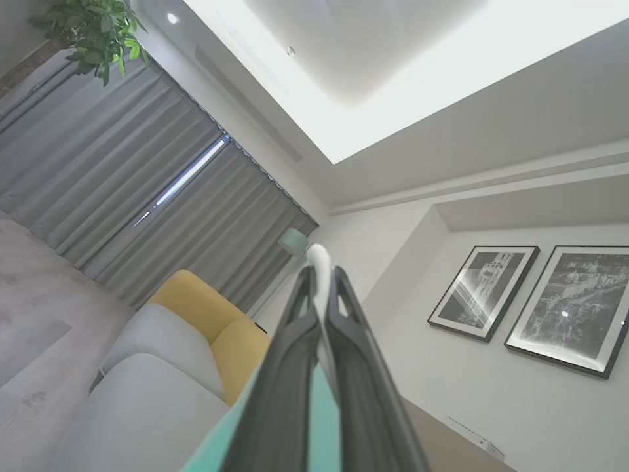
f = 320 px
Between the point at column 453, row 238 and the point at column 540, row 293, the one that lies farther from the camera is the point at column 453, row 238.
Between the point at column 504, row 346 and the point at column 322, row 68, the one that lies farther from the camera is the point at column 322, row 68.
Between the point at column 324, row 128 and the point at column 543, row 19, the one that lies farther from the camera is the point at column 324, row 128.
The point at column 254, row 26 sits 8.9 ft from the camera.
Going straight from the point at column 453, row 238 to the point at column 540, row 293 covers 2.9 ft.
